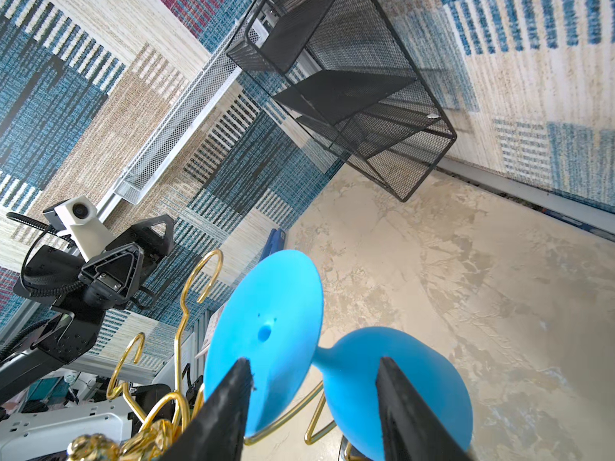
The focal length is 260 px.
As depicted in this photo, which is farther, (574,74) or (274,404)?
(574,74)

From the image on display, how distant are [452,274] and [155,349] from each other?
941 millimetres

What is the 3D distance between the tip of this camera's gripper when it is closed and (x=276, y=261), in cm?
5.6

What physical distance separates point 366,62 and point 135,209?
63.6 cm

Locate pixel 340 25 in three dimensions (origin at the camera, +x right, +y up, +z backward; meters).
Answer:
(0.059, 0.337, -0.451)

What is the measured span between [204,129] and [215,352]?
25.04 inches

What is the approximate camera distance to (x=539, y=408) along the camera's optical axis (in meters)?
0.26

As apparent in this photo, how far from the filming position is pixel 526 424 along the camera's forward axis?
0.26m

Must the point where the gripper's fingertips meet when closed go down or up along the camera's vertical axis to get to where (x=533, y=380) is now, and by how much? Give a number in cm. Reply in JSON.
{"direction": "down", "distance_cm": 9.8}

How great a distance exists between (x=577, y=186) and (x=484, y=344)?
0.22 metres

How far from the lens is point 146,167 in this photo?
1.946 feet

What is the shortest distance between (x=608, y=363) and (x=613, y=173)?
18.2 cm

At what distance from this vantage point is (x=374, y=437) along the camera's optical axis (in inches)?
5.58

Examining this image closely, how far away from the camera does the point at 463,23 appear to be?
273 mm

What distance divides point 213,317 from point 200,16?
2.362ft

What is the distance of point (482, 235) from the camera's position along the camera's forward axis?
1.226 feet

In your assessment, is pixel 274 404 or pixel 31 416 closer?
pixel 274 404

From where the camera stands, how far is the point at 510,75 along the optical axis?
0.907 ft

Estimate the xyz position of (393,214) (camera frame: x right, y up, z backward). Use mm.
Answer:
(171, 30, -513)

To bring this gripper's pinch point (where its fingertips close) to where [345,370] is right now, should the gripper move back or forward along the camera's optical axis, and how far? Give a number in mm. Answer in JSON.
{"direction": "forward", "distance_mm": 49}

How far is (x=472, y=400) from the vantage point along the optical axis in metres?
0.29

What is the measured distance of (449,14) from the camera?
0.909 ft

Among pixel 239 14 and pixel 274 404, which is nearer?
pixel 274 404

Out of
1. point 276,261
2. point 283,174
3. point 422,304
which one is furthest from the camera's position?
point 283,174

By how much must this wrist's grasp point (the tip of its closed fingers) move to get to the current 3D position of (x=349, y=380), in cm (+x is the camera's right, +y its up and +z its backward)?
(2.1, -2.7, -4.7)

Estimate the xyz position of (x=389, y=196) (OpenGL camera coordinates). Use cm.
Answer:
(17.4, 6.8, -54.7)

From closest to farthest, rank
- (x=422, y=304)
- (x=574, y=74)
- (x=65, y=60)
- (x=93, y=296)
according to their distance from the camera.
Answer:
(x=574, y=74) → (x=422, y=304) → (x=93, y=296) → (x=65, y=60)
